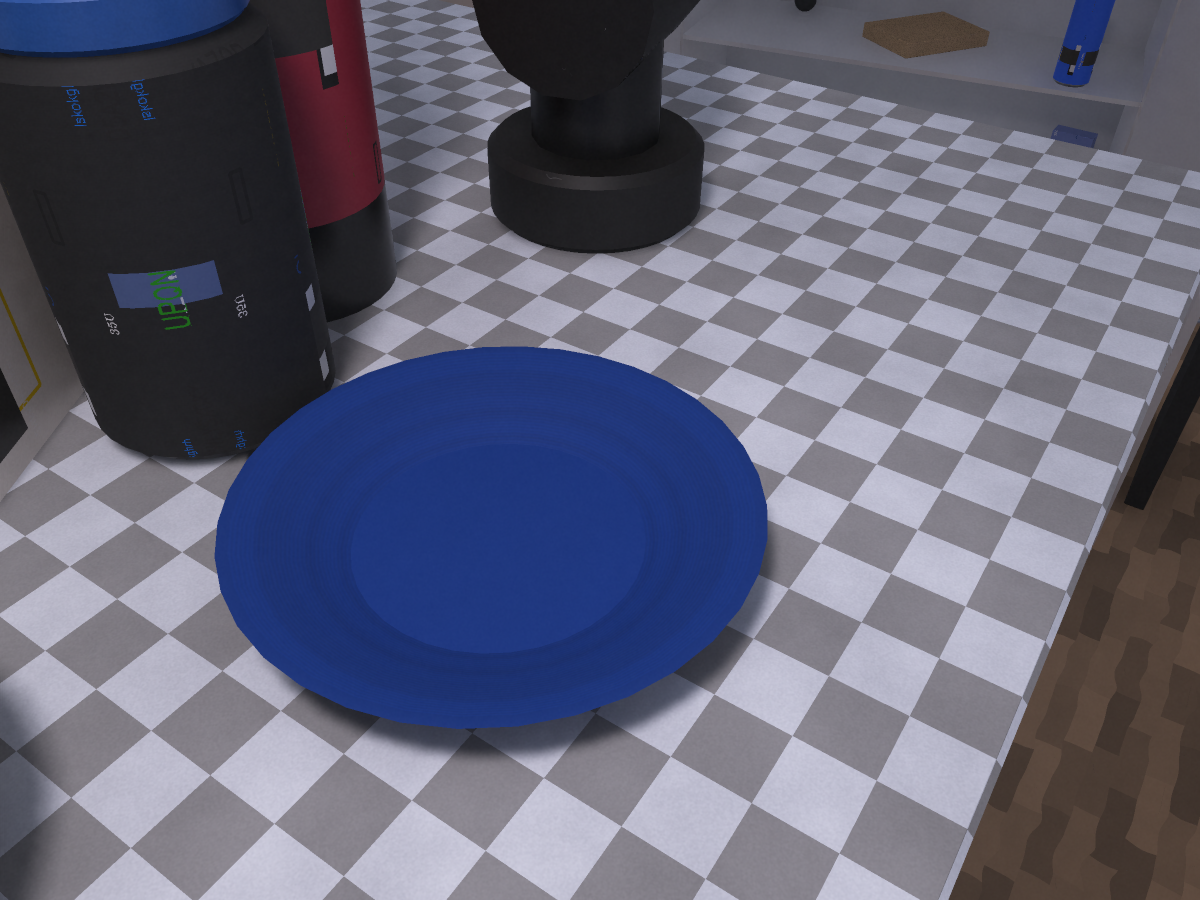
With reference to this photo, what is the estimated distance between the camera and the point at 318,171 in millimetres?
348

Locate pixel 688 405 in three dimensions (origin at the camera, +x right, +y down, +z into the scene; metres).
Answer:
(0.028, -0.014, 0.314)

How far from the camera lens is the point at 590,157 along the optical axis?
417mm

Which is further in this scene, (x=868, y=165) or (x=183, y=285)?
(x=868, y=165)

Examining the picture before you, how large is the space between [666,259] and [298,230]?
17.2 centimetres

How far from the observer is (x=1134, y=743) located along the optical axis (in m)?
1.334

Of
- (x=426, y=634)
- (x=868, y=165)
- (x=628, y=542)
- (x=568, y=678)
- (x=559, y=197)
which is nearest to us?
(x=568, y=678)

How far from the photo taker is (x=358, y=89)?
0.350 metres

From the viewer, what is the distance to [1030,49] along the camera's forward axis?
1668mm

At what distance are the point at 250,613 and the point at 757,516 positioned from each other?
135 millimetres

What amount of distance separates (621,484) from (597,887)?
0.412 ft

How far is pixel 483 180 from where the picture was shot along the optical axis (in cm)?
48.2

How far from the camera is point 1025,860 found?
47.48 inches

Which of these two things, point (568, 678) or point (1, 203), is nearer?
point (568, 678)

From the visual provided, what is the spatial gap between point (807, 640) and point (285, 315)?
18.2cm

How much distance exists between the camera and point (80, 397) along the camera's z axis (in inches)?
13.62

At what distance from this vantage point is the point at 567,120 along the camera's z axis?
0.410 m

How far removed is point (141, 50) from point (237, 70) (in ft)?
0.079

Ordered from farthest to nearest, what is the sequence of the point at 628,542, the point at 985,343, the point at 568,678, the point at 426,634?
the point at 985,343, the point at 628,542, the point at 426,634, the point at 568,678

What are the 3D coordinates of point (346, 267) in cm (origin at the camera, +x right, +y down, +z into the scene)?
(-9.6, -6.9, 37.6)

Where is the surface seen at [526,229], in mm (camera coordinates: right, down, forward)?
(-32, -95, 427)

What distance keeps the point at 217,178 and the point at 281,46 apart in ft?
0.254
